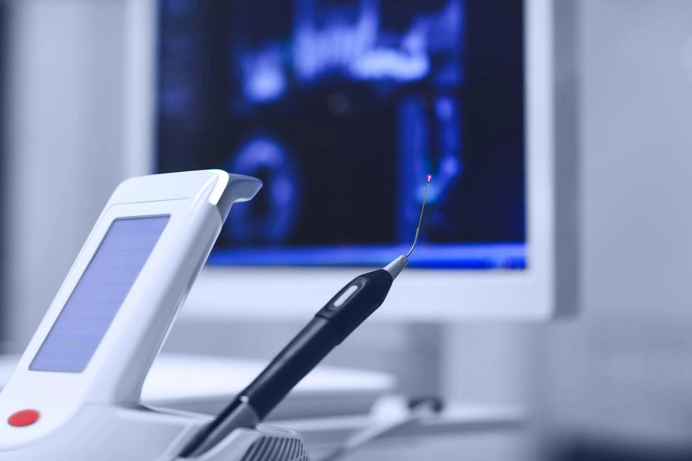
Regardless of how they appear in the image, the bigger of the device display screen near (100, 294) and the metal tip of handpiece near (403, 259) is the device display screen.
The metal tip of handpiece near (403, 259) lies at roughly 568 millimetres from the camera.
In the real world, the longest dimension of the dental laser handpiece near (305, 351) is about 162 millimetres.
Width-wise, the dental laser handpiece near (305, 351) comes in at 15 millimetres.
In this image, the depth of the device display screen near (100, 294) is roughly 583 millimetres.
